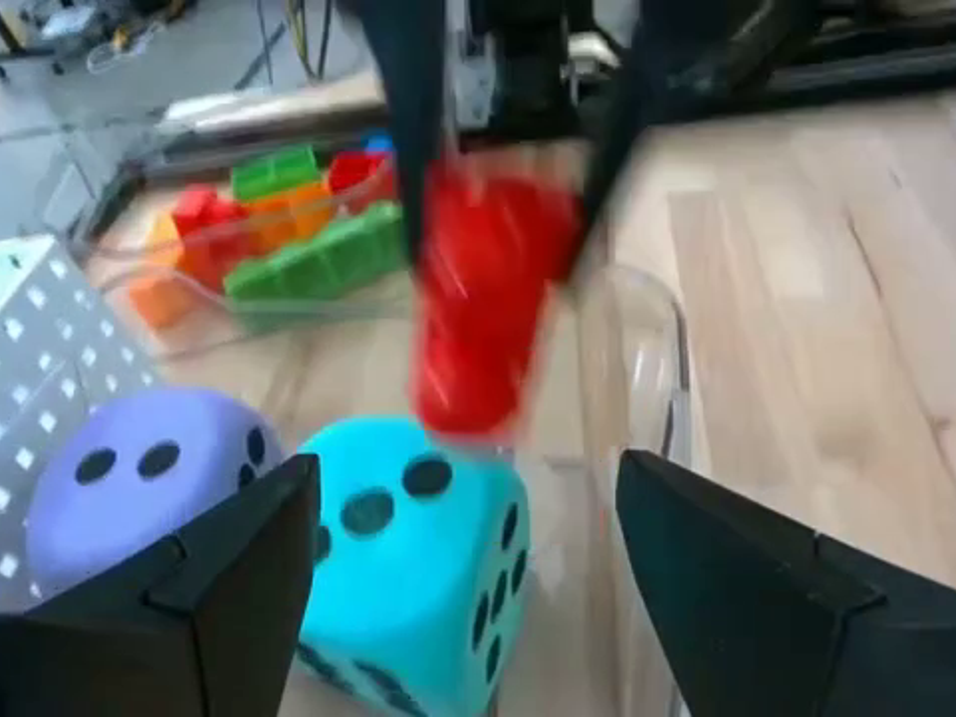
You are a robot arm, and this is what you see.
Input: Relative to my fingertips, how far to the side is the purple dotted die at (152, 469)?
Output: left: 10.8 cm
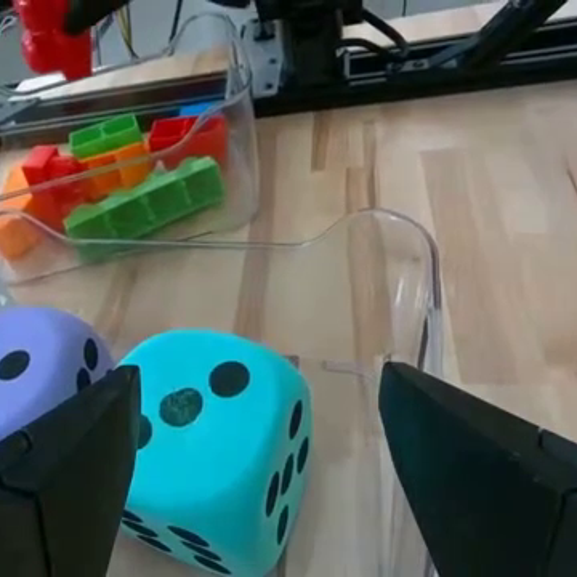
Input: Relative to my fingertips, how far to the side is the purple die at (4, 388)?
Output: left: 10.6 cm
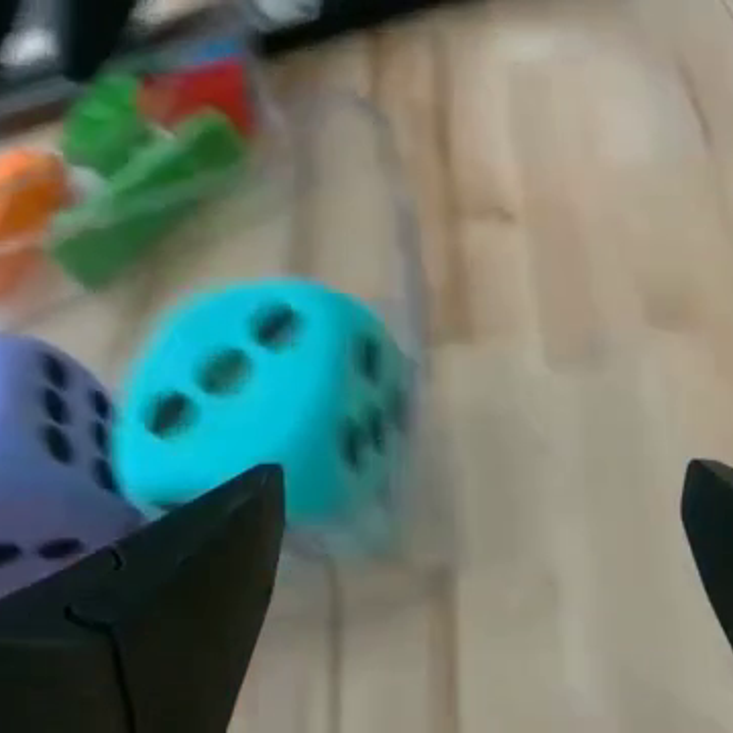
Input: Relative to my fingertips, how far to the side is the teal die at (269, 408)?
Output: left: 5.8 cm
